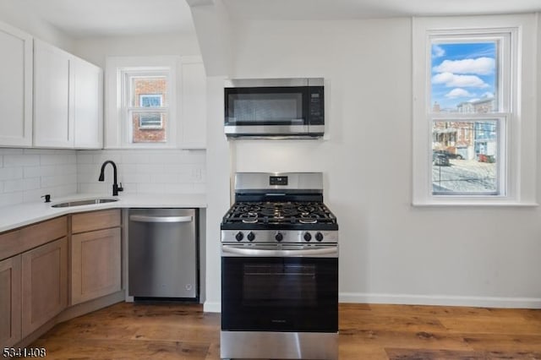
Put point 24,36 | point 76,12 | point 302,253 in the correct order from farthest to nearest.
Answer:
point 76,12 → point 24,36 → point 302,253

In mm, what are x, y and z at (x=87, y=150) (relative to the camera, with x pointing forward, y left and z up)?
(3371, 1808, 296)

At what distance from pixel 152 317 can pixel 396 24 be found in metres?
3.05

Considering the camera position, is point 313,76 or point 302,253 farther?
point 313,76

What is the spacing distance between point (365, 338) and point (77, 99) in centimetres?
298

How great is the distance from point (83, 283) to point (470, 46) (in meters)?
3.63

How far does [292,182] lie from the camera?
9.33 feet

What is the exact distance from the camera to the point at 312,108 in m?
2.66

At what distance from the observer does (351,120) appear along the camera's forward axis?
2.85 metres

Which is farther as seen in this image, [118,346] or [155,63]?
[155,63]

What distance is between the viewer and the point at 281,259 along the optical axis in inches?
79.0

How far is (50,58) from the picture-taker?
2.62 metres

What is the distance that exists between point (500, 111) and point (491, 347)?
72.2 inches

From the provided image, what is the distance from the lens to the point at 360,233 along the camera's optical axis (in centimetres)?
288

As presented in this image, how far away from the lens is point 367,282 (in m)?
2.88

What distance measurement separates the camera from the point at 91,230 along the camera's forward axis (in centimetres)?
261

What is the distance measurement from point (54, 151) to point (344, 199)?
104 inches

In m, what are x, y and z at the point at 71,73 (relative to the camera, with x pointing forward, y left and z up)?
(2.86, 1.67, 0.90)

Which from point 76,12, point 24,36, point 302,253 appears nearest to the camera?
point 302,253

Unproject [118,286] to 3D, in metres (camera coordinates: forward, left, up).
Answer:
(2.81, 1.25, -0.87)

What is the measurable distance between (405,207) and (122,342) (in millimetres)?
2350

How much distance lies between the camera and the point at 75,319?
2586mm
